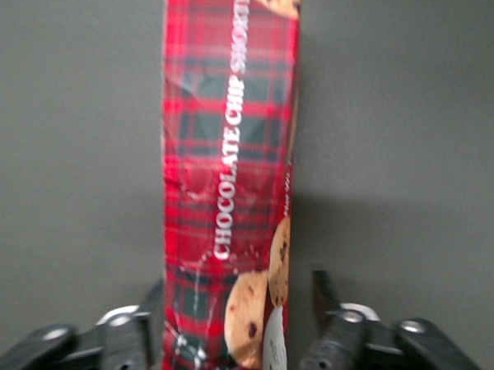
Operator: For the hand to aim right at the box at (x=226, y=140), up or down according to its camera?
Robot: up
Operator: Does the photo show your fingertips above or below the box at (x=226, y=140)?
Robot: below
